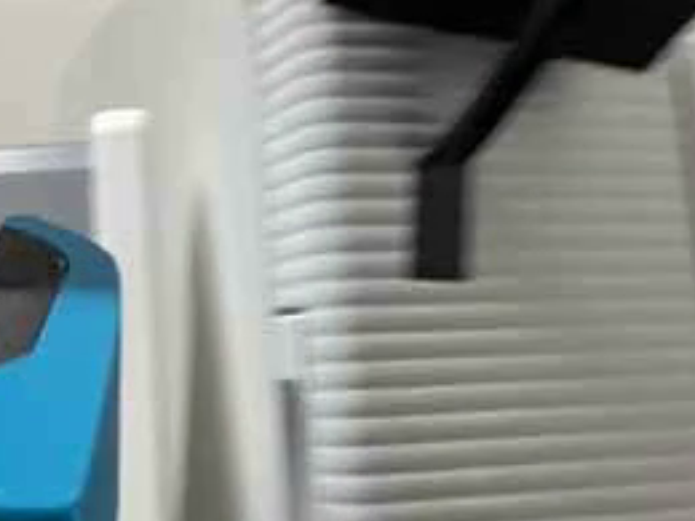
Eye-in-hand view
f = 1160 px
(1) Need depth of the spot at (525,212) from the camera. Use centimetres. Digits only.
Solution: 35.4
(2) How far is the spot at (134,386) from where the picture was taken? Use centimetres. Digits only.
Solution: 36.8
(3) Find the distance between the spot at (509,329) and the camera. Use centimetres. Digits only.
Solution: 34.7
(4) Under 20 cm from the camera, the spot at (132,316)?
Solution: No.
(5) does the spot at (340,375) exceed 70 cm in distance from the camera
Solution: No.
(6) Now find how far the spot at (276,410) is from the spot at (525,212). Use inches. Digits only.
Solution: 3.8
